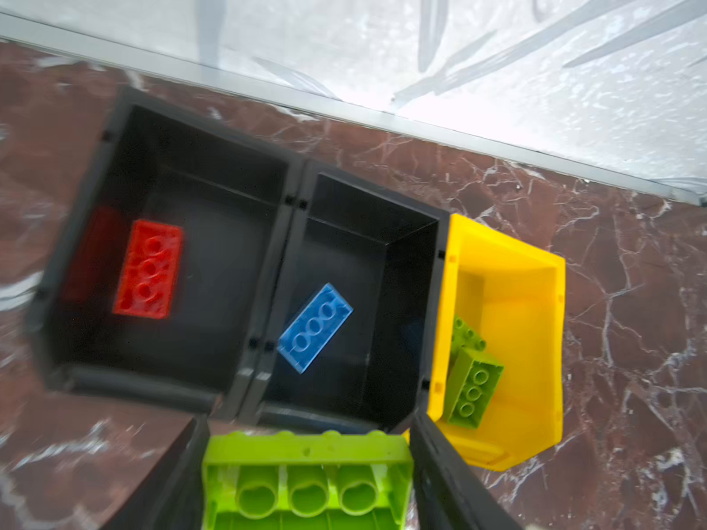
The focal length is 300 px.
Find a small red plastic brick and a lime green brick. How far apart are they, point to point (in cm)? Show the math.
Small red plastic brick: at (152, 260), depth ≈ 22.0 cm
Lime green brick: at (332, 481), depth ≈ 8.3 cm
Difference in the image plane ≈ 13.7 cm
Depth difference = 22.0 - 8.3 = 13.7 cm
Straight-line distance = sqrt(difference in the image plane^2 + depth difference^2) = sqrt(13.7^2 + 13.7^2) = 19.4 cm
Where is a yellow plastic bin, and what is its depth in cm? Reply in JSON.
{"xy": [503, 278], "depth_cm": 29.7}
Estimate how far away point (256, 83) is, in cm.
31.1
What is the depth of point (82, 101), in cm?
24.8
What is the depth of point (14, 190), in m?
0.225
